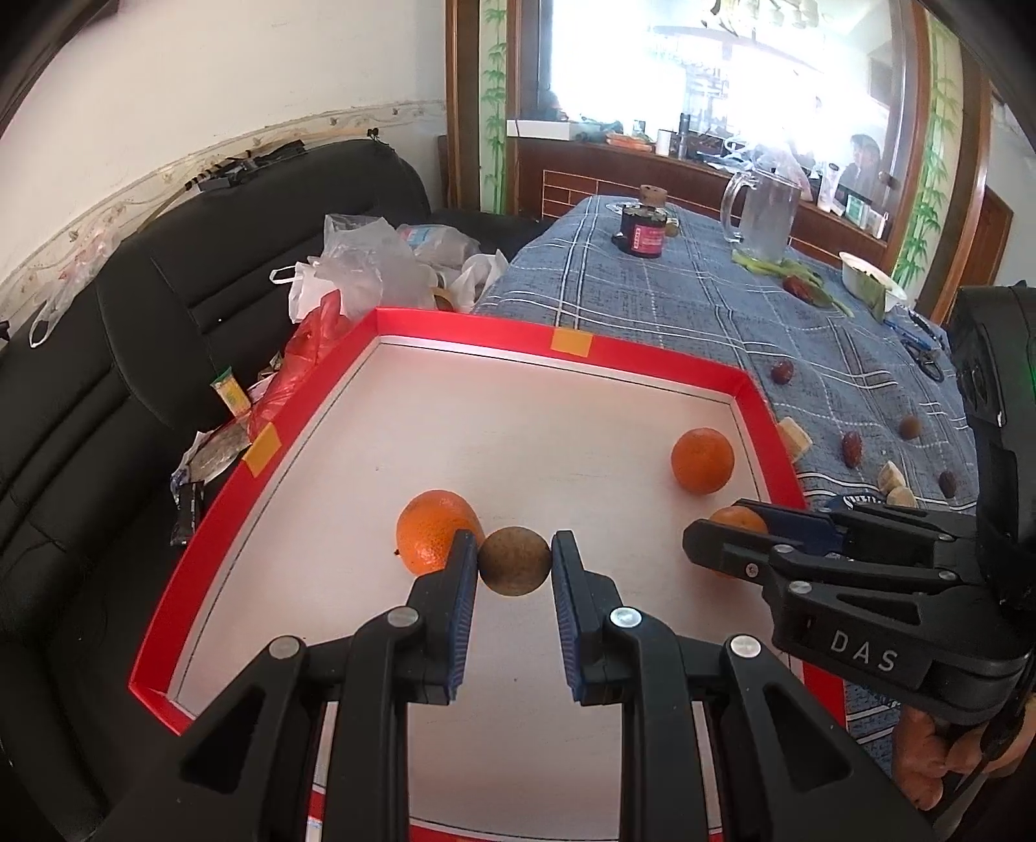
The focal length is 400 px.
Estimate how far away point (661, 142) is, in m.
0.843
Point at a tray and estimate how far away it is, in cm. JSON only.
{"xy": [551, 428], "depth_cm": 21.8}
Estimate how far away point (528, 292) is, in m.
0.334
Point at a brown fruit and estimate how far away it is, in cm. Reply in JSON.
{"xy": [512, 556], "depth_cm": 11.3}
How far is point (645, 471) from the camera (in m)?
0.201
